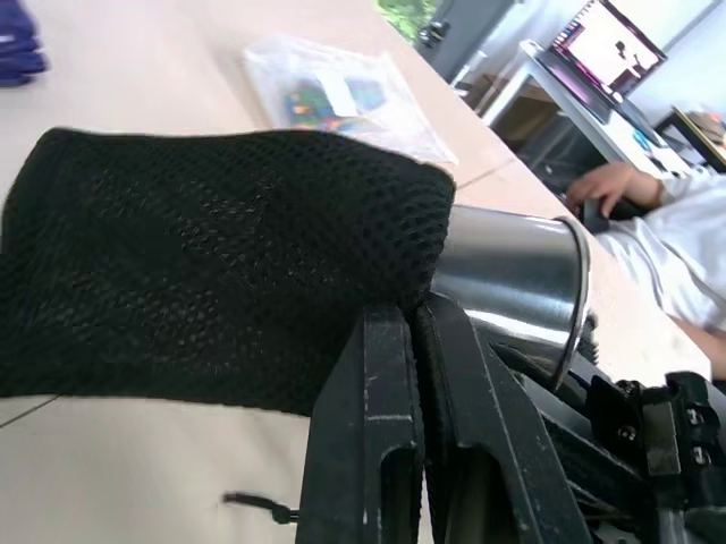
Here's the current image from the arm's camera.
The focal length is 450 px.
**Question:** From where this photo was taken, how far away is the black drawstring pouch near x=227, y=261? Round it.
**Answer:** 0.11 m

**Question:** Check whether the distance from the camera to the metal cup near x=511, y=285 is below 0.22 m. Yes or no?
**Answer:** yes

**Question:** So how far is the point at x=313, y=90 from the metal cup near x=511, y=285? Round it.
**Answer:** 0.36 m

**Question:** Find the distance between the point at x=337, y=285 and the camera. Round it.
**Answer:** 0.10 m

